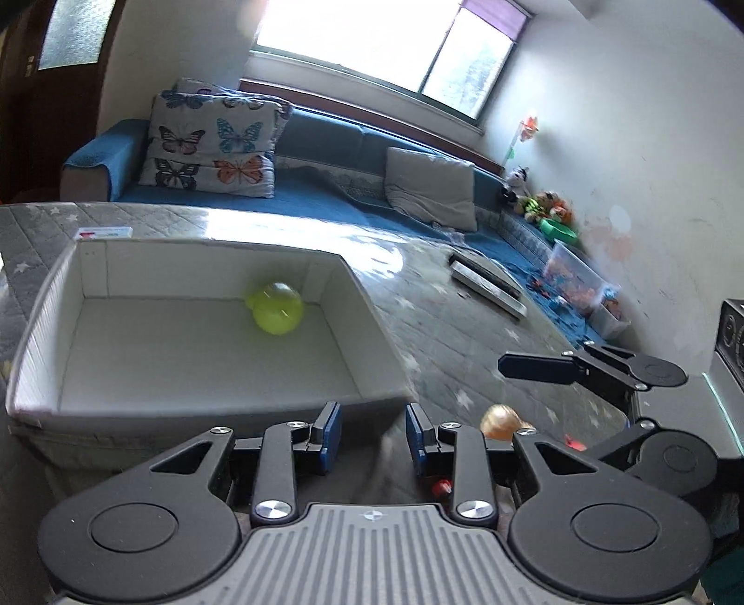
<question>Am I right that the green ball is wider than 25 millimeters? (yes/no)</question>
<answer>Yes.</answer>
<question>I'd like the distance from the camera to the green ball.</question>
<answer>304 millimeters.</answer>
